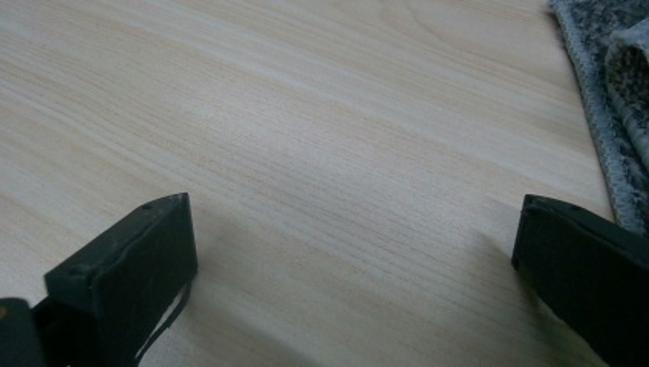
Query: Report the depth value at the spot at pixel x=152, y=259. Use cm. Roughly is fine. Tell me briefly.
Result: The spot at pixel x=152, y=259 is at a depth of 7 cm.
Query: Report the depth value at the spot at pixel x=320, y=250. Use cm. Roughly is fine. Tell me briefly.
Result: The spot at pixel x=320, y=250 is at a depth of 10 cm.
Query: Report the depth value at the spot at pixel x=579, y=98. Use cm. Roughly is fine. Tell me briefly.
Result: The spot at pixel x=579, y=98 is at a depth of 12 cm.
Query: Report the depth value at the spot at pixel x=58, y=112. Use cm. Roughly is fine. Tell me briefly.
Result: The spot at pixel x=58, y=112 is at a depth of 12 cm.
